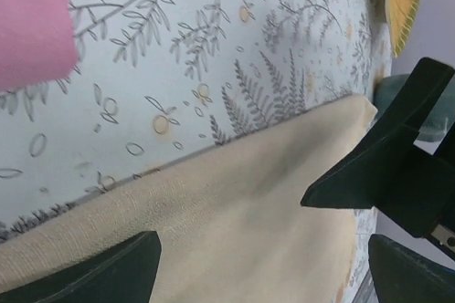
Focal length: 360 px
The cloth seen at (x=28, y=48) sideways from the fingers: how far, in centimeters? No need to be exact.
left: 6 centimeters
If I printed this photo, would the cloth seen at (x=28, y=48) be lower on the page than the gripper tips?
no
